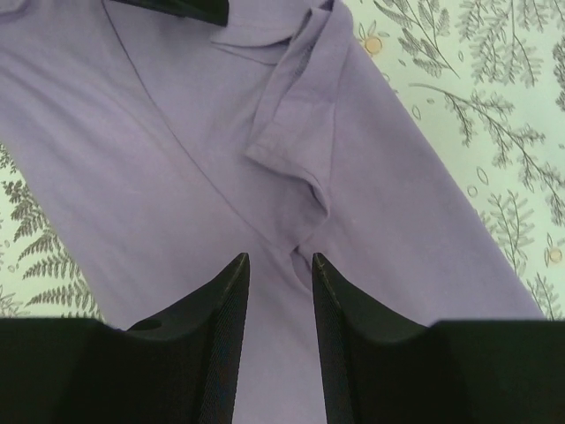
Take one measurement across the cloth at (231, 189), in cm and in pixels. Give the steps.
Real size ≈ 22.8 cm
Edges: (88, 281), (389, 89)
Size in the image = √((389 - 88)² + (281 - 89)²) = 357 px
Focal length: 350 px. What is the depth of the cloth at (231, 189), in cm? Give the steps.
Distance from the camera = focal length · real size / size in the image = 350 · 22.8 / 357 = 22.4 cm
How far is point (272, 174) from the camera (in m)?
0.218
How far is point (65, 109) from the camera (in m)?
0.228
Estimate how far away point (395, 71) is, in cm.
21.6
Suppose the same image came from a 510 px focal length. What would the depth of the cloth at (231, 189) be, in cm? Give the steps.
Distance from the camera = focal length · real size / size in the image = 510 · 22.8 / 357 = 32.6 cm
